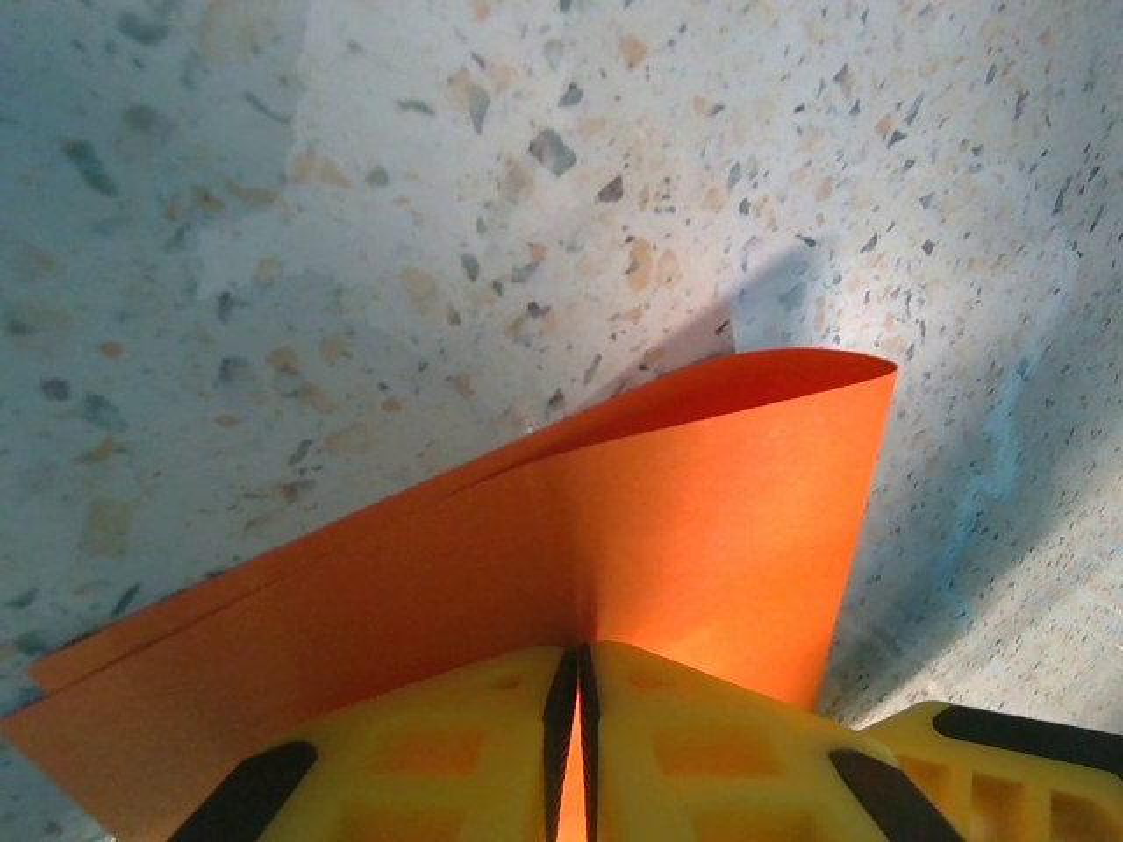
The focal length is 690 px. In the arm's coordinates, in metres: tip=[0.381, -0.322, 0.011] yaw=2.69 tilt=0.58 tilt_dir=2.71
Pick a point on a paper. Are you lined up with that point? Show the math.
Paper: at (685, 509)
Spot straight below the gripper: (570, 670)
Gap right in the picture: about 0.015 m
Gap up in the picture: about 0.023 m
Picture right, in the arm's axes = (cos(yaw), sin(yaw)) = (cos(2.69), sin(2.69)) = (-0.900, 0.436)
Picture up, in the arm's axes = (-sin(yaw), cos(yaw)) = (-0.436, -0.900)
Move = gap right * picture right + gap up * picture up = 0.015 * (-0.900, 0.436) + 0.023 * (-0.436, -0.900) = (-0.024, -0.014) m
Goal = tip + move = (0.381, -0.322) + (-0.024, -0.014) = (0.357, -0.336) m
Length of the move = sqrt((-0.024)^2 + (-0.014)^2) = 0.028 m
Lined up (within 0.02 m)? 0.028 >= 0.02, so no
